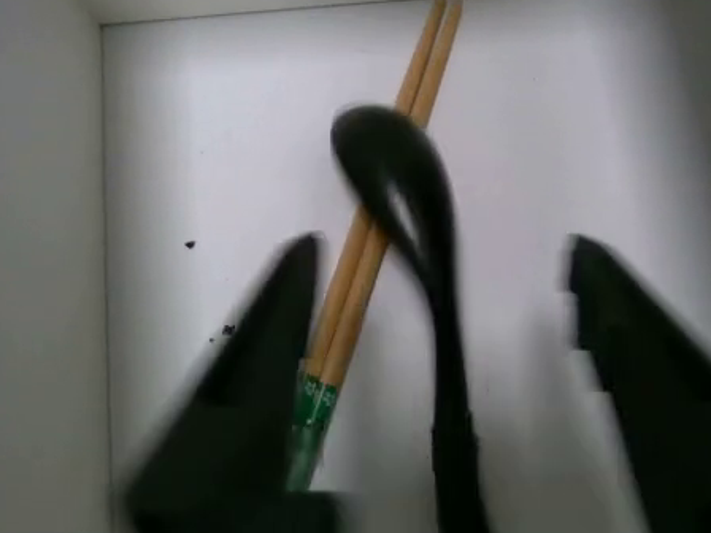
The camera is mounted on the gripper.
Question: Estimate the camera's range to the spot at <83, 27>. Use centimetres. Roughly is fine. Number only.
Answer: 20

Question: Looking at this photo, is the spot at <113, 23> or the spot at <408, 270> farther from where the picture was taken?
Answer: spot at <113, 23>

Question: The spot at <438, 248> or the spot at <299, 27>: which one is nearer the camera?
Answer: spot at <438, 248>

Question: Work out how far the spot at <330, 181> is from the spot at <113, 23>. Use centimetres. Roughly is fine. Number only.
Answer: 11

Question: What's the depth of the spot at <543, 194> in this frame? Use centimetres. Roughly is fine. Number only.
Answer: 18

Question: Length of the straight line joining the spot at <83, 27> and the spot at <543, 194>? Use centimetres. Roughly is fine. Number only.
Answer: 18

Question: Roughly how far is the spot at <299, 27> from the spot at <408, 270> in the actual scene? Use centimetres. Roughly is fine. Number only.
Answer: 10

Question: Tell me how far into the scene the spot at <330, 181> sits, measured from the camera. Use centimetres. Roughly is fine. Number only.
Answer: 19

